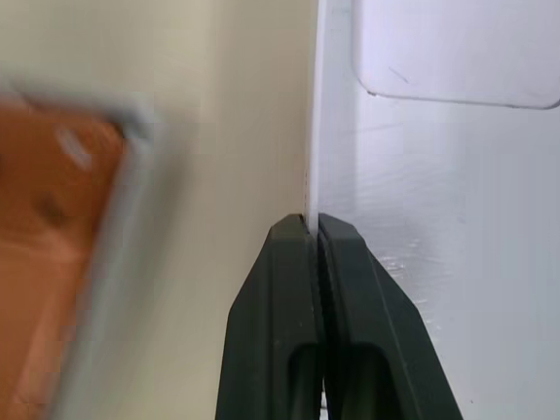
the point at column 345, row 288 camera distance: 6.6 cm
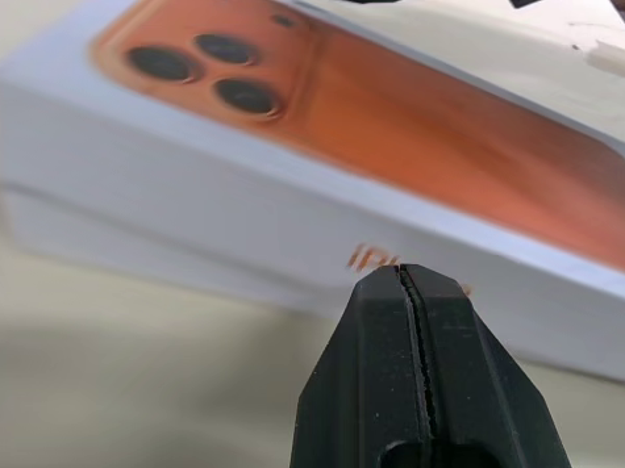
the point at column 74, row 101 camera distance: 9.6 cm
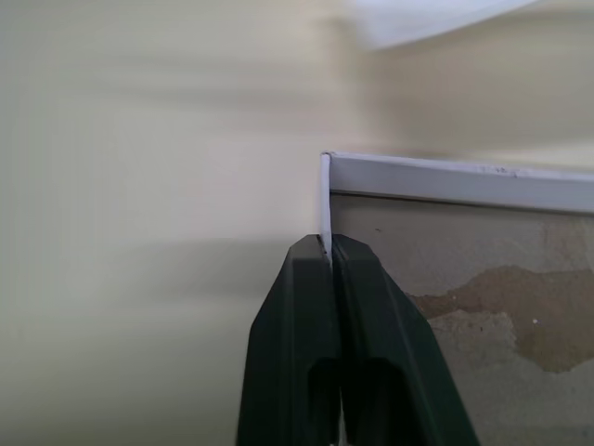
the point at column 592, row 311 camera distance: 10.8 cm
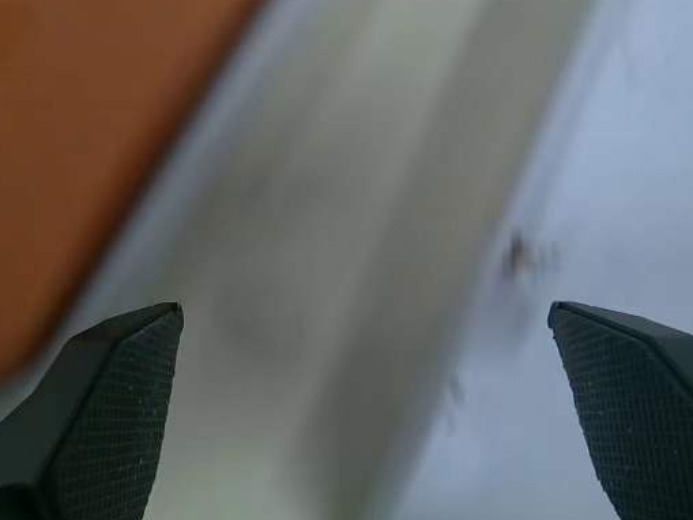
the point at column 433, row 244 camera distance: 13.4 cm
